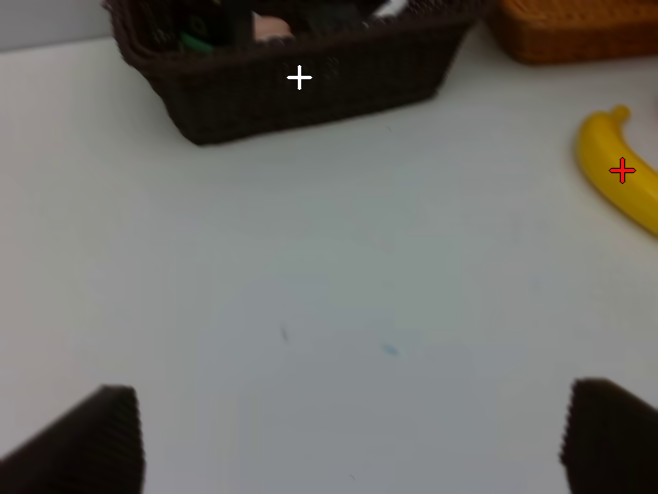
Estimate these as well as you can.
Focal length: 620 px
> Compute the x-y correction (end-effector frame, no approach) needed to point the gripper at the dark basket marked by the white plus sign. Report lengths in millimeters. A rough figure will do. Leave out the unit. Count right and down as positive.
[-27, -13]
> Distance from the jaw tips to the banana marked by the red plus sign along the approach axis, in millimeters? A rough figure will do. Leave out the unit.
316
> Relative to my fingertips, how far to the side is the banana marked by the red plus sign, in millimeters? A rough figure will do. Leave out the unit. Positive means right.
196
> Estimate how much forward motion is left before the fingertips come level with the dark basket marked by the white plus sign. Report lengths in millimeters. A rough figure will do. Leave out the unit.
369
